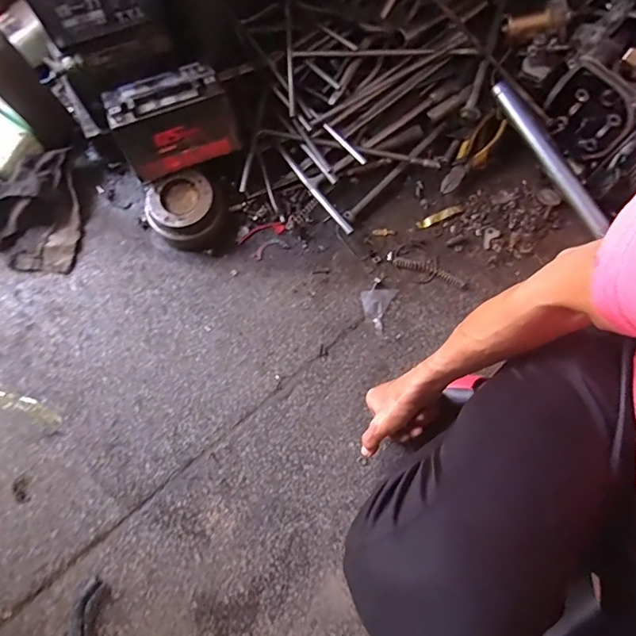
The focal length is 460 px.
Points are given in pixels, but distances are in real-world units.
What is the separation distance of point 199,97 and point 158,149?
0.285 ft

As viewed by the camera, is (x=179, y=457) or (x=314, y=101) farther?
(x=314, y=101)

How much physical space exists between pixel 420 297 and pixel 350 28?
401 millimetres

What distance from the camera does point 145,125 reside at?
59.8 centimetres

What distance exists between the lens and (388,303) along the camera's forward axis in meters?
0.653

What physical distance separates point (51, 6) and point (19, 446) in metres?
0.537

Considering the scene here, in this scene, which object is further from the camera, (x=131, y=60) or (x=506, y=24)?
(x=506, y=24)

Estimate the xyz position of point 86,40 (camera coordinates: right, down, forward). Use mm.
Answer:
(-284, -341, 560)

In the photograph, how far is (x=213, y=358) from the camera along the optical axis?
0.632m

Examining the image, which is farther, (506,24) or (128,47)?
(506,24)

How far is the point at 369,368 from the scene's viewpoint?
2.076 ft

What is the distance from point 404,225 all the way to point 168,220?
337mm

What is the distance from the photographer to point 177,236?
0.635 meters

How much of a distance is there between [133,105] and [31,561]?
1.906 feet

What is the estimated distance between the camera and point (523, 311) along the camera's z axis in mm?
348

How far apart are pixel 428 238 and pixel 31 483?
0.636 m

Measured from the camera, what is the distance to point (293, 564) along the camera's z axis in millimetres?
572

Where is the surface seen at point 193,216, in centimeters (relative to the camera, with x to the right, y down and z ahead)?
(-16.8, -13.7, 61.8)

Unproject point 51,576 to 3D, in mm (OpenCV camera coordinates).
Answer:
(-329, 321, 565)

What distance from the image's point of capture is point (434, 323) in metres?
0.650

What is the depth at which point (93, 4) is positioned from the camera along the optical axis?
0.530m
